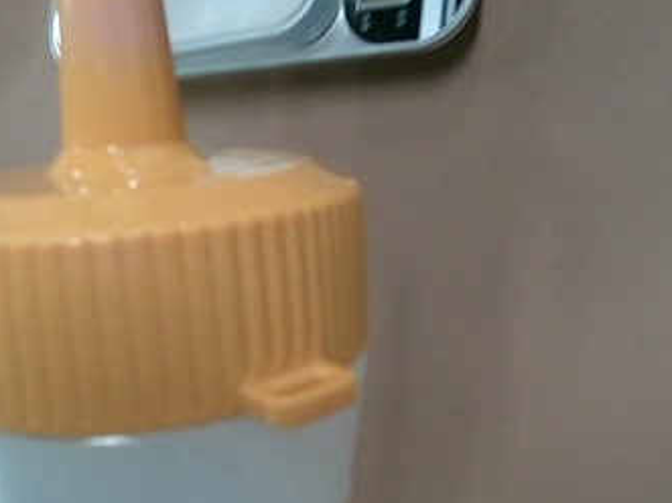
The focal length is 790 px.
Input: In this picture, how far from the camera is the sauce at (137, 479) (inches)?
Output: Close to 3 inches.
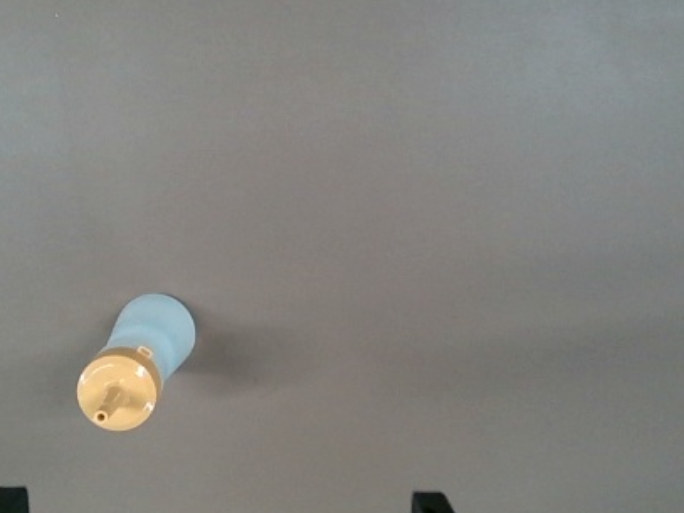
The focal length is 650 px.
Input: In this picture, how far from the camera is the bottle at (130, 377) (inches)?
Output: Close to 16 inches.
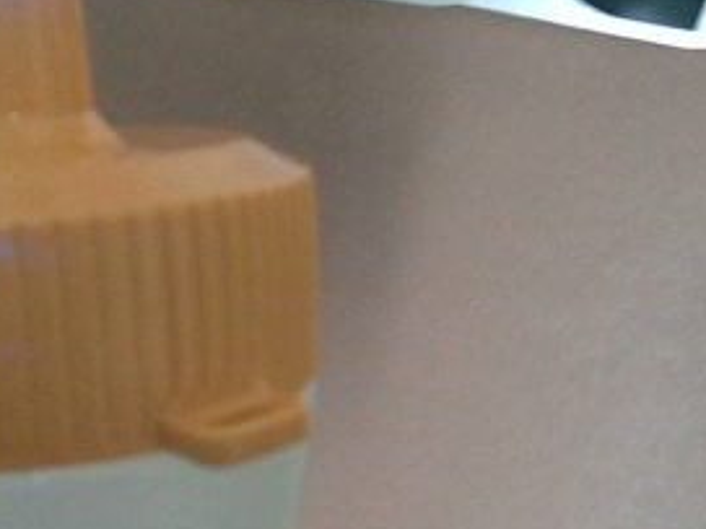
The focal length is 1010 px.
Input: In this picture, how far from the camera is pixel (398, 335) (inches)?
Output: Close to 12 inches.
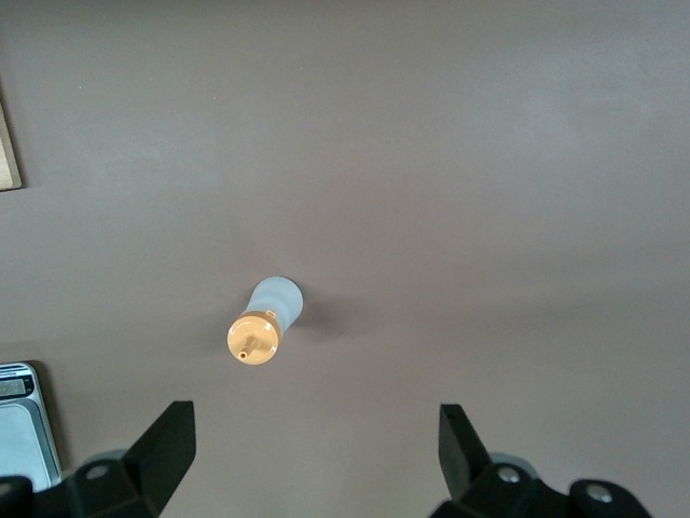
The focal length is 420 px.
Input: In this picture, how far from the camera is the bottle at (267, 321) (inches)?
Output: Close to 17 inches.
